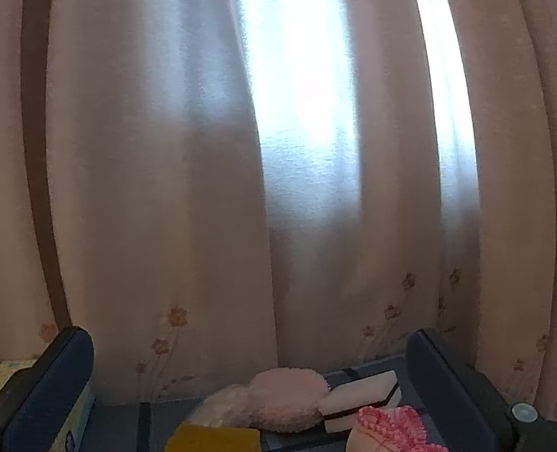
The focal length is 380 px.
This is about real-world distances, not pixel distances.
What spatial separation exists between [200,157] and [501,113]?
0.257 m

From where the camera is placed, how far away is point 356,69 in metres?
0.334

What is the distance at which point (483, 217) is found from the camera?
1.020 ft

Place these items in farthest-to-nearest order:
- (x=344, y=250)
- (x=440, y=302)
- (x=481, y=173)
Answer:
(x=440, y=302)
(x=344, y=250)
(x=481, y=173)

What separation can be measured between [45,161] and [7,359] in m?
0.201

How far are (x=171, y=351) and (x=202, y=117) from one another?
212mm

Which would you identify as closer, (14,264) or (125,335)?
(14,264)

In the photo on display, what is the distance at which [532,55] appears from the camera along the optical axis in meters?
0.250

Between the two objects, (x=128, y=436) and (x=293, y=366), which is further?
(x=293, y=366)

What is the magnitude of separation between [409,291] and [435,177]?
121 mm

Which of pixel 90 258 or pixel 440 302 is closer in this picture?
pixel 90 258

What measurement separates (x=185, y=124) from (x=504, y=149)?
267 mm

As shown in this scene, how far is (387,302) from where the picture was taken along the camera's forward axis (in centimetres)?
37.8

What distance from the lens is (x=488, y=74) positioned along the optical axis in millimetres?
273

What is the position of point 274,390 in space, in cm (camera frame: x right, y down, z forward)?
(-0.2, 13.2, 28.6)

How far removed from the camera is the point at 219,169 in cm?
30.8

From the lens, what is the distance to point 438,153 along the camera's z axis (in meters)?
0.360

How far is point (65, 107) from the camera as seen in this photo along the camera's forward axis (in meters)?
0.271

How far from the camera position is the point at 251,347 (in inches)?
13.69

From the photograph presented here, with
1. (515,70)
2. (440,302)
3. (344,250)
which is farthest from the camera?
(440,302)

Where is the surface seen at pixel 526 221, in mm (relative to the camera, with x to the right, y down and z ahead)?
(211, -3, 274)

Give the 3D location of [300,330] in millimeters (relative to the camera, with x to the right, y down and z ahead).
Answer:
(23, 103, 365)

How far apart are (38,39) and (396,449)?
41.8cm
